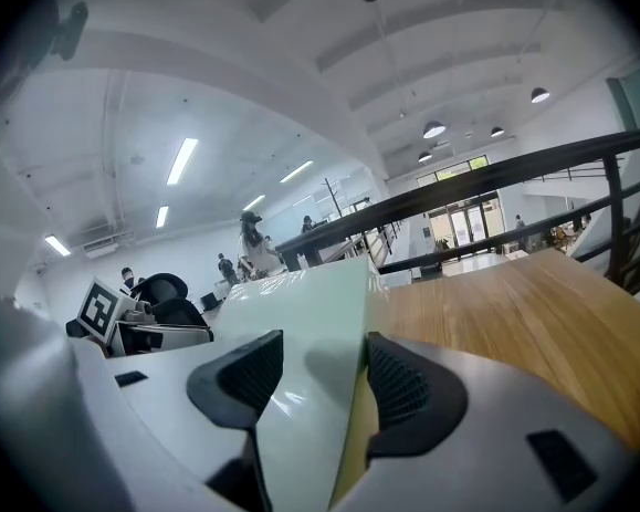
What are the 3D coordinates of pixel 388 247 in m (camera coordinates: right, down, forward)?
(1.298, -0.165, 3.022)

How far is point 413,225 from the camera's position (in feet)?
23.365

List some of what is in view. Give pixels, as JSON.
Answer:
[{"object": "box", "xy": [296, 309]}]

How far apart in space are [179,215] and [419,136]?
973.4 centimetres

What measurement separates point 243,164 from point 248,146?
0.825m

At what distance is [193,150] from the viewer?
2877 millimetres

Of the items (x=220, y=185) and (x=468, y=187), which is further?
(x=220, y=185)

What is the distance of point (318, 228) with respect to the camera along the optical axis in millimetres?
705

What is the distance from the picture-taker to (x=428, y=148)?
532.7 centimetres

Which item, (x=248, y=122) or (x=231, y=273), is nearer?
(x=248, y=122)

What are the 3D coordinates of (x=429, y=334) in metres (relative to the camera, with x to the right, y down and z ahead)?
(0.211, 0.154, 0.273)

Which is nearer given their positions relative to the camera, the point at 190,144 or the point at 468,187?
the point at 468,187

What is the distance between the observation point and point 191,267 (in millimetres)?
5291

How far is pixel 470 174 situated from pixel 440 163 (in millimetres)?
7612

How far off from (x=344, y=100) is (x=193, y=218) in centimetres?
630.1

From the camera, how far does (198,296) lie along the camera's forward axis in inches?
205.66

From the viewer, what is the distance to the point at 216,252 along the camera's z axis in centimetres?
614.8

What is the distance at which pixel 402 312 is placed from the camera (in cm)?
37.6
